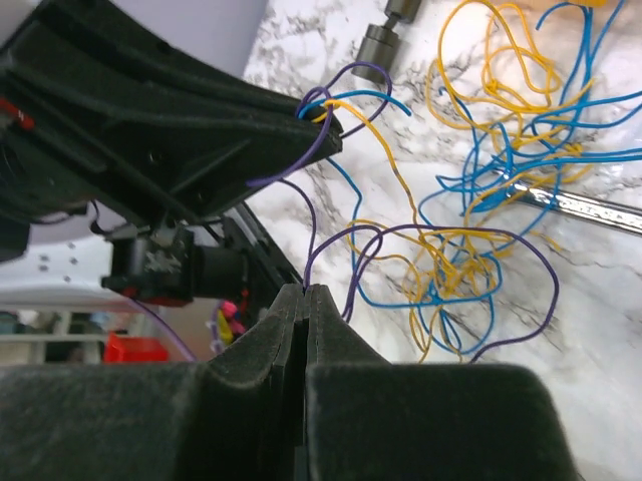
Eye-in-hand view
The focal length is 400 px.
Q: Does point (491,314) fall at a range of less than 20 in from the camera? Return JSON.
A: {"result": true}
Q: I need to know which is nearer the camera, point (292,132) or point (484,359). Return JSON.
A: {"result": "point (292,132)"}
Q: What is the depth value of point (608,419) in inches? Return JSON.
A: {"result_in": 7.1}
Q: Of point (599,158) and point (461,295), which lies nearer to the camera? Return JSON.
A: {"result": "point (599,158)"}
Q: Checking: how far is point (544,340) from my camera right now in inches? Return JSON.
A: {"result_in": 8.1}
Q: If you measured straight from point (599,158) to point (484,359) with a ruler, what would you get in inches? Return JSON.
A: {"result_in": 4.9}
